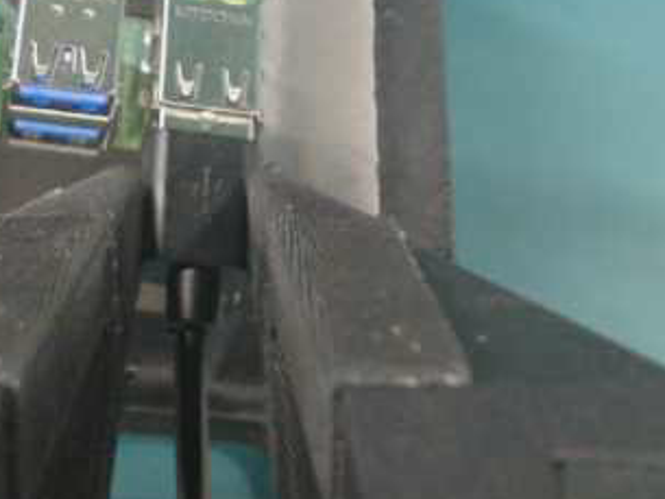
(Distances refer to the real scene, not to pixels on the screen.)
The estimated distance from the spot at pixel 600,223 to the spot at pixel 352,160 is 8.2 centimetres.
The distance between the camera and the spot at pixel 602,153 comes out to 26.7 centimetres.
The Euclidean distance from the spot at pixel 631,22 to the spot at pixel 548,277 measures 5.9 centimetres.
Between the spot at pixel 631,22 and the spot at pixel 221,155, the more distant from the lens is the spot at pixel 631,22.
Between the spot at pixel 352,160 and the spot at pixel 548,277, the nearer to the camera turns out to be the spot at pixel 352,160.
Between the spot at pixel 600,223 and the spot at pixel 365,164, the one that comes first in depth is the spot at pixel 365,164.
distance from the spot at pixel 365,164 to the spot at pixel 221,155 is roughly 2.9 centimetres
